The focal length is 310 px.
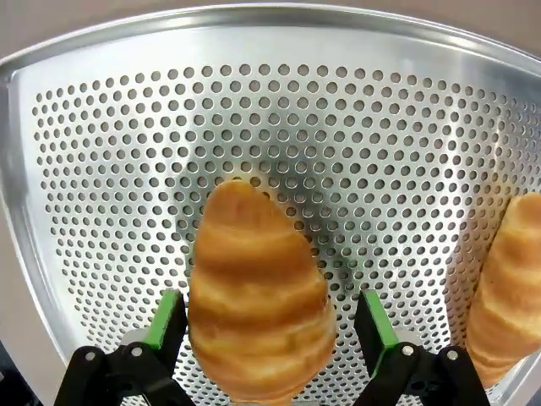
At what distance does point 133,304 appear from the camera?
0.533ft

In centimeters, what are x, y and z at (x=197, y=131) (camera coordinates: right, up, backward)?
(-3.2, 3.4, -12.8)

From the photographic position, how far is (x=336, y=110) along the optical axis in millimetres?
124

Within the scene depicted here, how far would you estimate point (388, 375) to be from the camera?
0.249ft

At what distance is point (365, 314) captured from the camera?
11.8 centimetres

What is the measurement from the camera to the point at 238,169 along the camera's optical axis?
13.4 centimetres

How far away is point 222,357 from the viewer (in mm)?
114

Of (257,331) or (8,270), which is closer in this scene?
(257,331)

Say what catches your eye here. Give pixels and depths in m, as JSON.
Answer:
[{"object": "perforated metal tray", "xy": [380, 127], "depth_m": 0.127}, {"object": "golden croissant", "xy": [258, 314], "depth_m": 0.112}]

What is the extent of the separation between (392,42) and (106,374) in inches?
6.55

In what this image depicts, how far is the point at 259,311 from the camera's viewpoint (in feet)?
0.367

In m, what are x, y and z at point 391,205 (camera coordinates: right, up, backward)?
(0.058, 0.002, -0.138)

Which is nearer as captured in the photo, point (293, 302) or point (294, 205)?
point (293, 302)

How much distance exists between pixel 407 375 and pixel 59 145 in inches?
7.09

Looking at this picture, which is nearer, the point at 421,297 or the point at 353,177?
the point at 353,177

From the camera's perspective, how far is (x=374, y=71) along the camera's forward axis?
11.9cm

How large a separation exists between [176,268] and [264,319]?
0.063 metres
